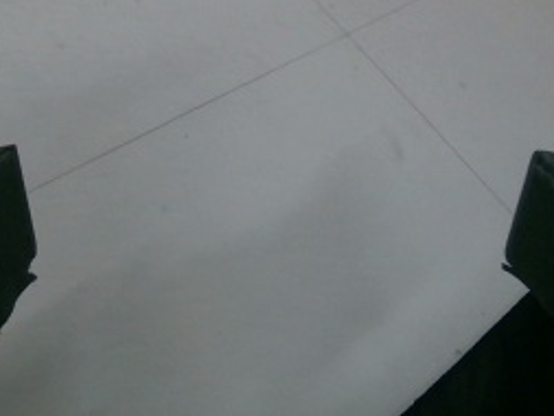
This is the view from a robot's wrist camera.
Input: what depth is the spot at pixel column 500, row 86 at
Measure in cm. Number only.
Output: 18.9
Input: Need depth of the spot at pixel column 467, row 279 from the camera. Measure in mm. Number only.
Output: 150
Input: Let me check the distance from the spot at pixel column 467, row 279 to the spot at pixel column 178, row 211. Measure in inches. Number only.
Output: 3.5
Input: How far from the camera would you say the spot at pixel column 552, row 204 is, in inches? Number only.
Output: 3.0
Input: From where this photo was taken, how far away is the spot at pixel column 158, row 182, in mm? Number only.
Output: 138
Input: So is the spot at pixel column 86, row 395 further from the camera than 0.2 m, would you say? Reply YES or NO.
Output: NO.
